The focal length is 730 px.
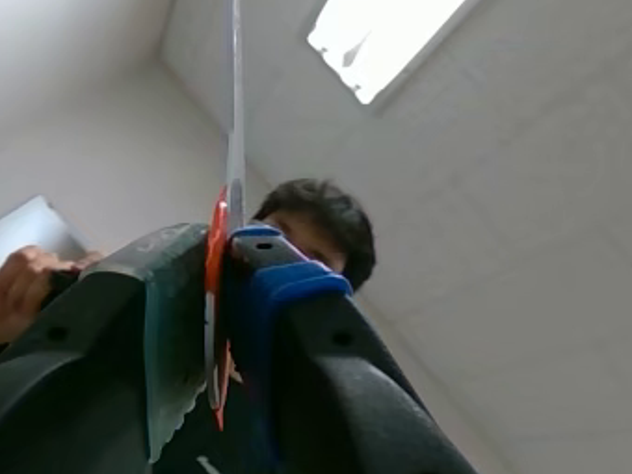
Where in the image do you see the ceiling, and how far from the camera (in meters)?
[614, 71], 1.447 meters

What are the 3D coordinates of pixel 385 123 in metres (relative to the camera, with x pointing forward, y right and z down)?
(1.986, 0.188, -0.309)

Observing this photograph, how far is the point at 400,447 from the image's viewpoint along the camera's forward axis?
2.81 inches

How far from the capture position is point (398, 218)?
2229 mm

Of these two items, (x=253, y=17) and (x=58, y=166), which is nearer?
(x=253, y=17)

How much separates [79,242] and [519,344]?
1.432m

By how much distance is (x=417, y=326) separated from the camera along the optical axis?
255.8cm

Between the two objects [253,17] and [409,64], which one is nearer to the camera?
[409,64]

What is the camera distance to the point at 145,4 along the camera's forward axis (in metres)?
2.193

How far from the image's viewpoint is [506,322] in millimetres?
2198

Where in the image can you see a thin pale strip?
(235, 71)

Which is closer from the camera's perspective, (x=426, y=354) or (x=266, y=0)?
(x=266, y=0)

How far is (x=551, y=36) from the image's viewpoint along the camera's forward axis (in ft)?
4.874

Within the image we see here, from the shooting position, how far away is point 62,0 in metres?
1.860

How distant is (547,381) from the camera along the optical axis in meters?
2.246

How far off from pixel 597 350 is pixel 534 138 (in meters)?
0.679

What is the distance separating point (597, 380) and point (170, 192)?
147.5 cm

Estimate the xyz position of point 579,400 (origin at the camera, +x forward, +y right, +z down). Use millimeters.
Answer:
(2199, 786, 490)

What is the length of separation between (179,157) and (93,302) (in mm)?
2501
